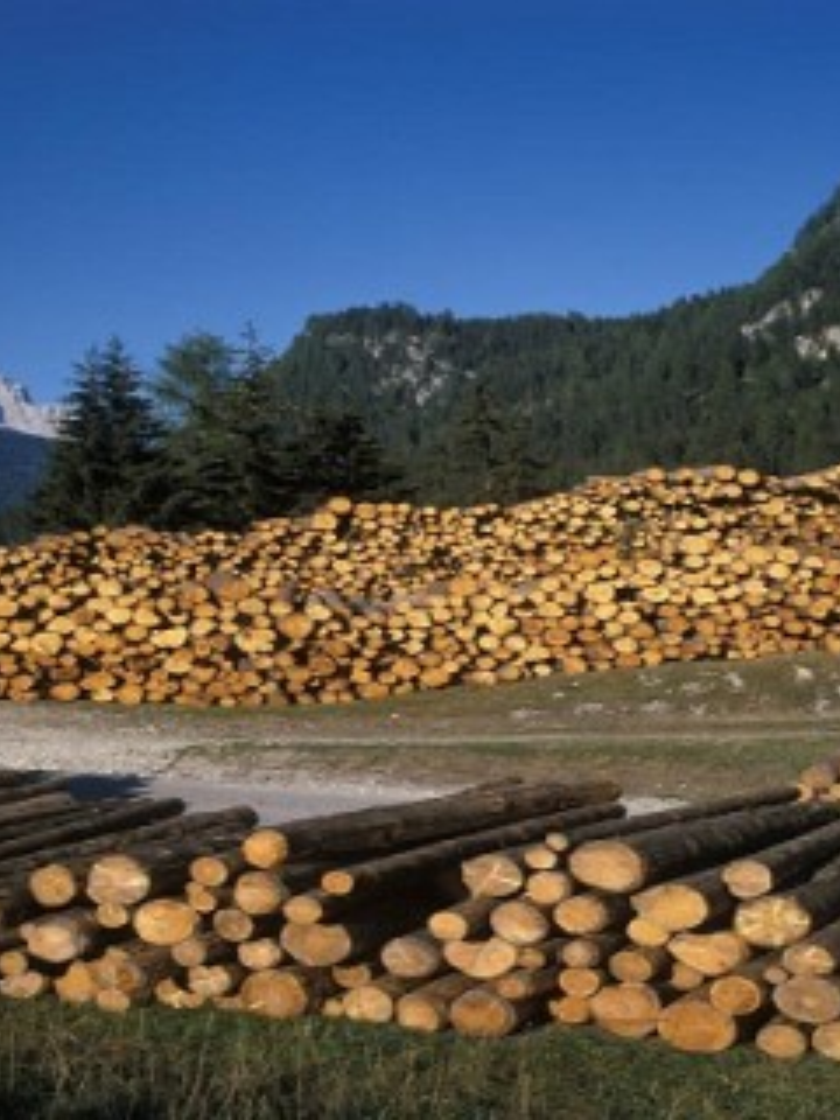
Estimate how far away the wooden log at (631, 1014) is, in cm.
639.8
